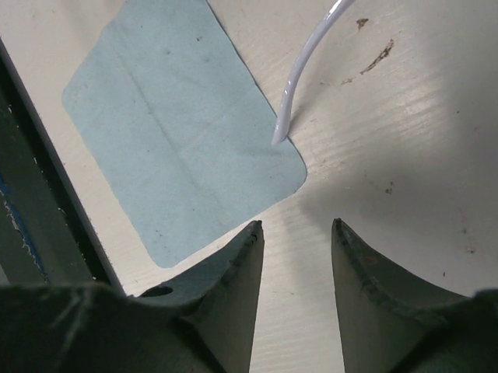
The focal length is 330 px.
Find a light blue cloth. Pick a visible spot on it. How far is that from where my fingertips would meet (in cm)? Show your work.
Where the fingertips would meet: pixel (292, 227), depth ≈ 14.9 cm
Light blue cloth: pixel (164, 101), depth ≈ 18.9 cm
Ahead = object depth − fingertip depth = 18.9 − 14.9 = 4.0 cm
Right of the fingertips ≈ -7.3 cm
Down from the fingertips ≈ -6.7 cm
Total distance = √(ahead² + right² + down²) = √(4.0² + (-7.3)² + (-6.7)²) = 10.7 cm
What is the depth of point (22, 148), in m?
0.27
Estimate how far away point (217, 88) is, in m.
0.17
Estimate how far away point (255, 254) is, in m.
0.12
